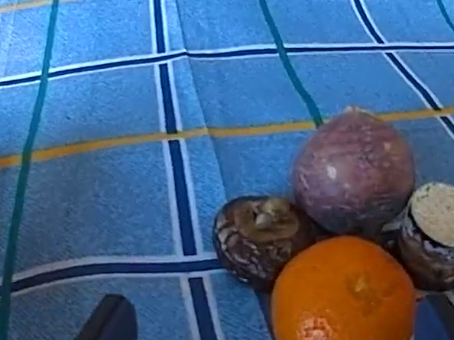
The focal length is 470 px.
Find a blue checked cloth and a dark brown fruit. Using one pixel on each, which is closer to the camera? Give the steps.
Blue checked cloth: at (116, 86), depth ≈ 26.3 cm
Dark brown fruit: at (256, 231), depth ≈ 16.5 cm
Compare the depths: 16.5 < 26.3
Closer to the camera: dark brown fruit
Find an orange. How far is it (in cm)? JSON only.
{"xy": [341, 300], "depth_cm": 13.0}
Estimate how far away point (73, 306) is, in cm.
15.5
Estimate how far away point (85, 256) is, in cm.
17.2
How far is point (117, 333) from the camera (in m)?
0.097
